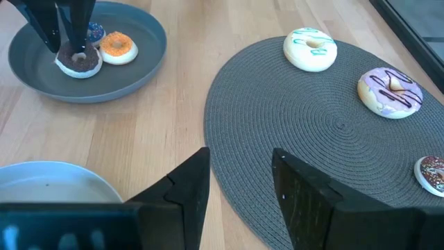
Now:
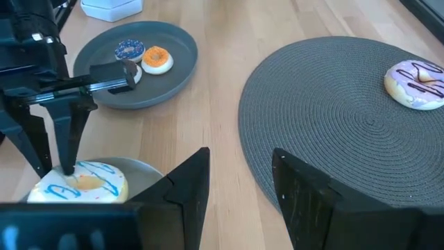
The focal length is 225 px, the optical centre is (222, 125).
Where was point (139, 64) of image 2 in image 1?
[98, 50]
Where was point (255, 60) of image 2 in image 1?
[229, 55]
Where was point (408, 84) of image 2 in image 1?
[379, 91]
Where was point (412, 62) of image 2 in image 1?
[385, 70]
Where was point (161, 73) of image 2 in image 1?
[122, 64]
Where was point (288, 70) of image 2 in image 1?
[262, 69]
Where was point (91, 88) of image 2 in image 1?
moved
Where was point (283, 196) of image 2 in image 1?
on the gripper
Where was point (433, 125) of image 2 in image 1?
[399, 134]
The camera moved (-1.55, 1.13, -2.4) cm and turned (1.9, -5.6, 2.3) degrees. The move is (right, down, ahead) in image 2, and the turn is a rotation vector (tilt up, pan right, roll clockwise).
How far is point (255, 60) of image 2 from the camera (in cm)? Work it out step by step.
In image 1: (229, 55)
Lens distortion: small
Corrected for the turn = (229, 55) rotated by (-1.9, 5.6, -2.3) degrees = (248, 62)
Disparity in x = 248 - 255 = -7 px, too small to triangulate
Depth ≈ 38.6 cm
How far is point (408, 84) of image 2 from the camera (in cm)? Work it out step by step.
In image 1: (379, 91)
Lens distortion: small
Corrected for the turn = (379, 91) rotated by (-1.9, 5.6, -2.3) degrees = (412, 89)
Disparity in y = 89 - 84 = 5 px, too small to triangulate
Depth ≈ 31.3 cm
